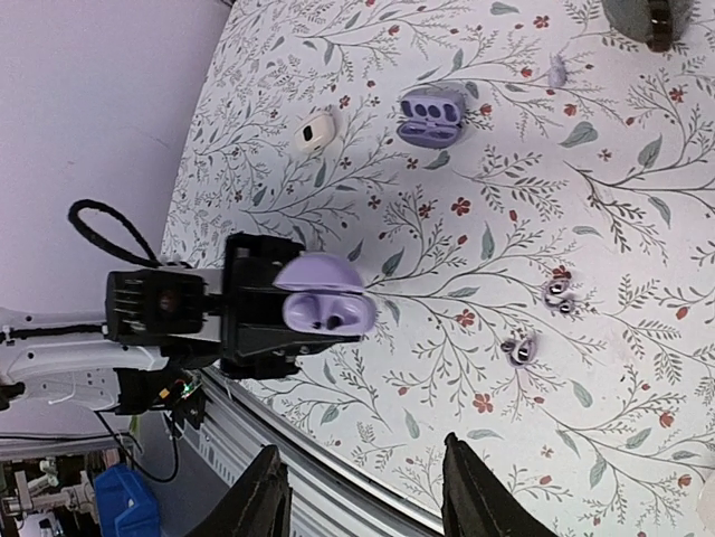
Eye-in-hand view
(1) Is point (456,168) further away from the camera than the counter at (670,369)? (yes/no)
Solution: Yes.
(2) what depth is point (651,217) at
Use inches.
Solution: 8.8 inches.
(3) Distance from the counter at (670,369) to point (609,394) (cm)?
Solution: 5.2 centimetres.
